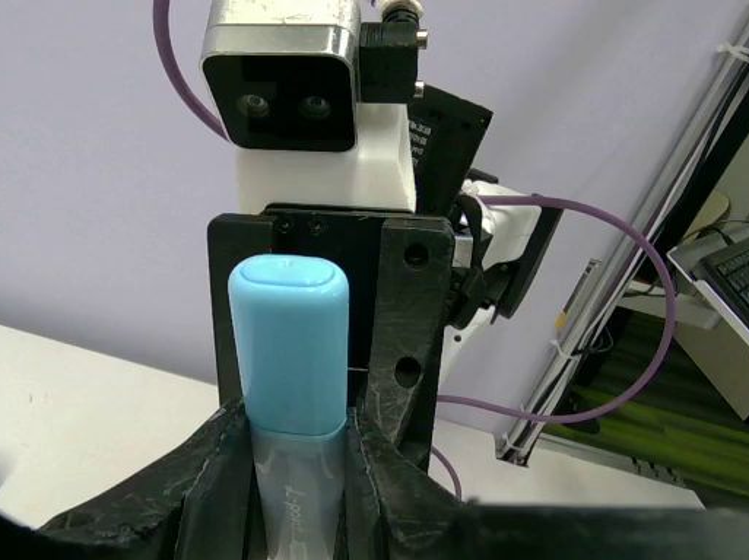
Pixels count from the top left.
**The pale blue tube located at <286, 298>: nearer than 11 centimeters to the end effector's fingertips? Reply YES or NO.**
YES

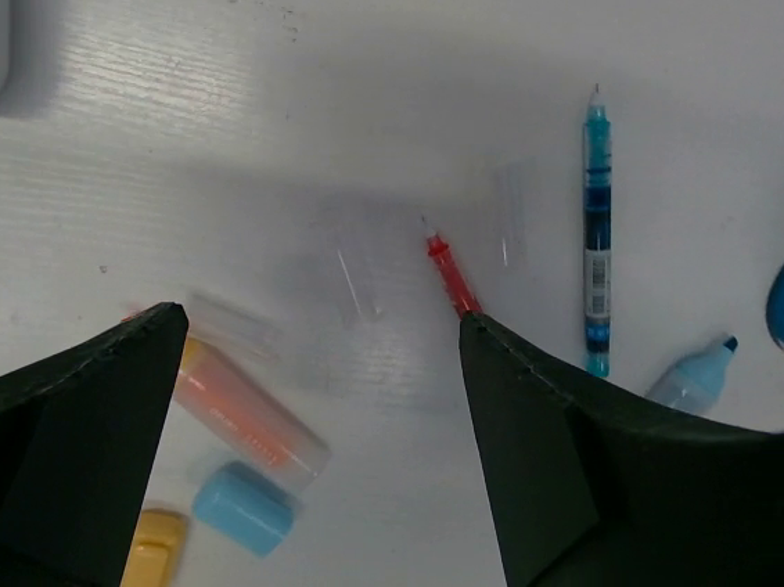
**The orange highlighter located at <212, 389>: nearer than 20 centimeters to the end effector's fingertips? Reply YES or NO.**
YES

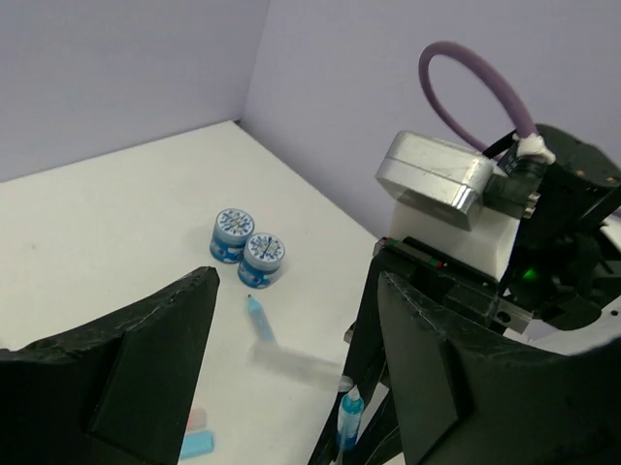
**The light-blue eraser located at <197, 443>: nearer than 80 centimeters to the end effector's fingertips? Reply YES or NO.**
YES

